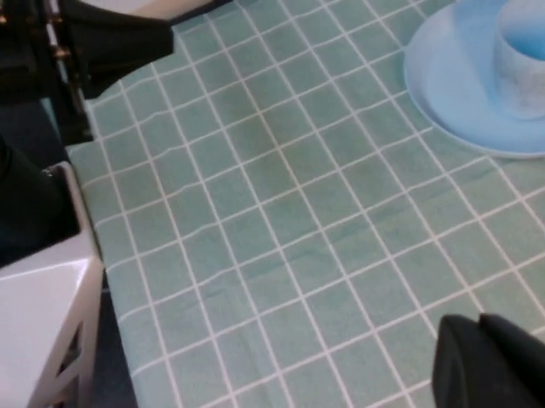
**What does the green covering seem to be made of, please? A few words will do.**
Woven fabric, perhaps cotton

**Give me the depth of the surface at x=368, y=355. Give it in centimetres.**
About 39.3 cm

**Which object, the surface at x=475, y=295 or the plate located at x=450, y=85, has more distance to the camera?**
The plate located at x=450, y=85

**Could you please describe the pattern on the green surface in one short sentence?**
It has a grid of thin, pale lines forming squares.

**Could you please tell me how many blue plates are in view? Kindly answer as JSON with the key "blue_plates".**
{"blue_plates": 1}

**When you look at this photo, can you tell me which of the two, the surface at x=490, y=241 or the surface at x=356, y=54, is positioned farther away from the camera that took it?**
The surface at x=356, y=54

